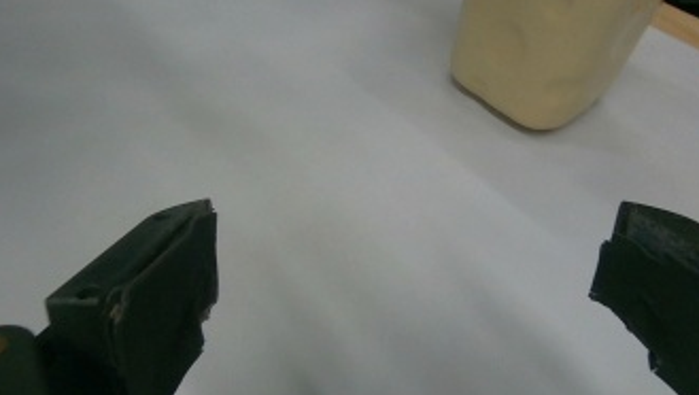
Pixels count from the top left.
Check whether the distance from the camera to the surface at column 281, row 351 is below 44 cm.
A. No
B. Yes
B
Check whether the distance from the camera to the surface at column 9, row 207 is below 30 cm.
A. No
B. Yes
B
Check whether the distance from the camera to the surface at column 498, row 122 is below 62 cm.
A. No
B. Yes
B
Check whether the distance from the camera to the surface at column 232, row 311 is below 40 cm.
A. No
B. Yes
B
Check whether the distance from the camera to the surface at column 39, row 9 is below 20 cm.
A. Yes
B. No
B
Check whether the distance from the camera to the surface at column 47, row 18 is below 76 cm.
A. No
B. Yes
B
